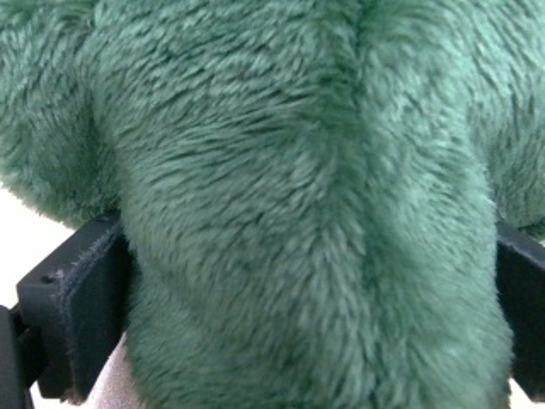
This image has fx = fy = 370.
If I'm looking through this camera, how far away is the fleece cloth at <305, 212>, in millimeters? -> 63 mm
Tell me how far into the scene pixel <293, 242> sits, measured from the camera. Give it in millimeters. -> 63 mm
distance camera pixel <68, 336>
Give it in millimeters. -> 66 mm
For this image, determine the depth of pixel <511, 292>. Give it in millimeters. -> 78 mm
how about pixel <33, 348>, is it farther than 150 mm from the camera
(yes/no) -> no
Report the depth value at pixel <292, 188>. Give it in millimeters. -> 63 mm
